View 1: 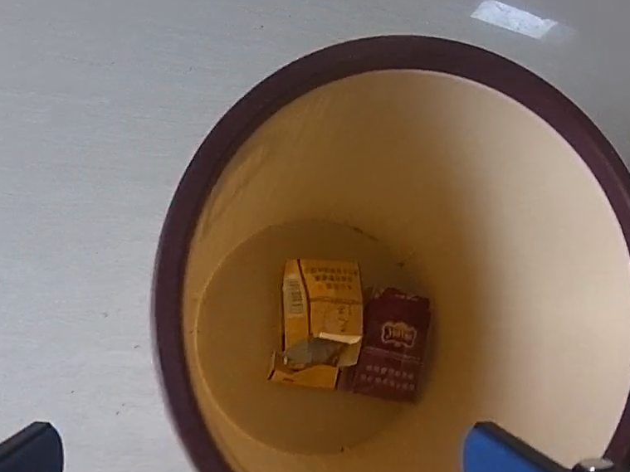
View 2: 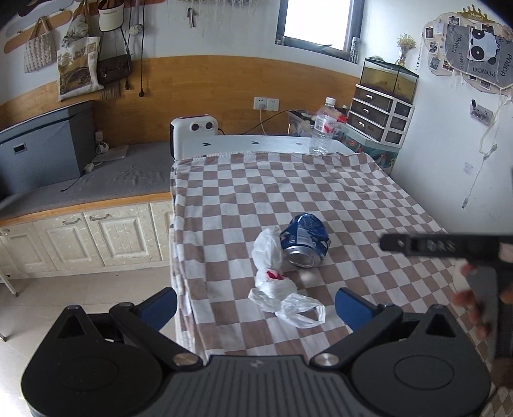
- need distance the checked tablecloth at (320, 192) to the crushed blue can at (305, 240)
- 26.2 cm
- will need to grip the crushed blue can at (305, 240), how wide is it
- 7.8 cm
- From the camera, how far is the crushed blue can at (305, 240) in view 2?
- 36.7 cm
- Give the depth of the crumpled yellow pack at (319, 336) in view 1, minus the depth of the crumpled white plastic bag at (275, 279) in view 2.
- 13.2 cm
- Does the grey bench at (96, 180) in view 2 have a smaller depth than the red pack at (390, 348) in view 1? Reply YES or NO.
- NO
